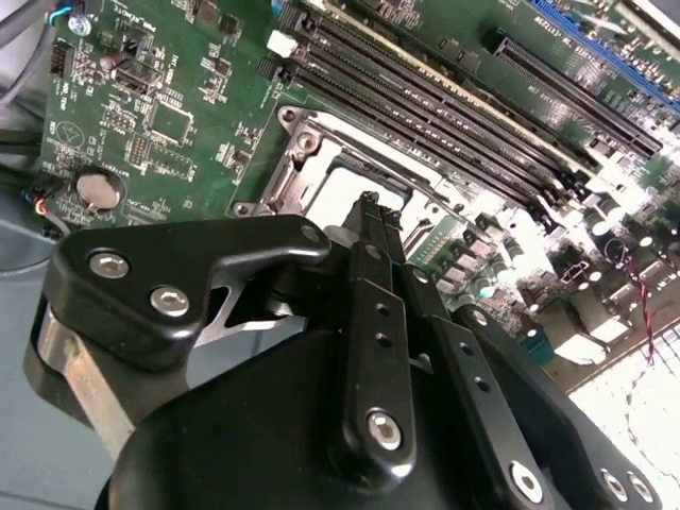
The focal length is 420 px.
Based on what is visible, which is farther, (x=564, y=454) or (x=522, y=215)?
(x=522, y=215)

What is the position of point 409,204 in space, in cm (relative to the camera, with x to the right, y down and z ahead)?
(3.4, -2.3, 20.3)

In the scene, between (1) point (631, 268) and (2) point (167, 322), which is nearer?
(2) point (167, 322)

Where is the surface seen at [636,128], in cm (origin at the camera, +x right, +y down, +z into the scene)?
(12.6, -5.3, 17.6)

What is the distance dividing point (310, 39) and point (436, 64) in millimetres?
49

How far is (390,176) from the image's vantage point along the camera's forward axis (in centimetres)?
19.9

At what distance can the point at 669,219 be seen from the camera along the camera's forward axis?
21.2cm

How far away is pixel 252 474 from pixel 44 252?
0.22 metres

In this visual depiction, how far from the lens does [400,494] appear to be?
0.06 meters

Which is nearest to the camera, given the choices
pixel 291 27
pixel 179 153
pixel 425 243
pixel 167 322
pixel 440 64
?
pixel 167 322

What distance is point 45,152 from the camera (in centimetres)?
19.9

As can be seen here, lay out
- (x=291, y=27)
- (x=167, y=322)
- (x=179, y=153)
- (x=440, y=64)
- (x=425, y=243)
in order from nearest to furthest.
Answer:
(x=167, y=322) < (x=291, y=27) < (x=440, y=64) < (x=179, y=153) < (x=425, y=243)

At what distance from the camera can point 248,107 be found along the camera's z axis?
0.18 m

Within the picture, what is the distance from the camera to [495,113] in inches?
5.88

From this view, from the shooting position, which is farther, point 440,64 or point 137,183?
point 137,183

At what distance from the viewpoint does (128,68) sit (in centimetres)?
16.4

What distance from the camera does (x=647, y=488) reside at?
7.9 centimetres

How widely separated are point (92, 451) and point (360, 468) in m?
0.15

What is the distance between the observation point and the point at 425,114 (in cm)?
17.9

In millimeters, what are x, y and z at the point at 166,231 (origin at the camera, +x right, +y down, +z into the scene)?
(-36, -5, 87)

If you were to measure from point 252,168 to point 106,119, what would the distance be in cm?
6.8

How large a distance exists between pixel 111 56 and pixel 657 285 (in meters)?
0.28

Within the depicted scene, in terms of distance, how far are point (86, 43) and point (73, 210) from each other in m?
0.09
